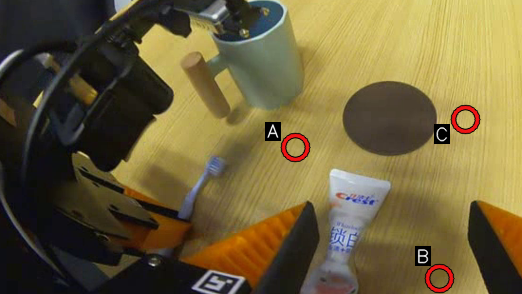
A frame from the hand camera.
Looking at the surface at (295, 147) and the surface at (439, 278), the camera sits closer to the surface at (439, 278).
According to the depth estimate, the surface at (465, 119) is 9.9 in from the camera.
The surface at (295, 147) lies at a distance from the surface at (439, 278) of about 7.5 in.
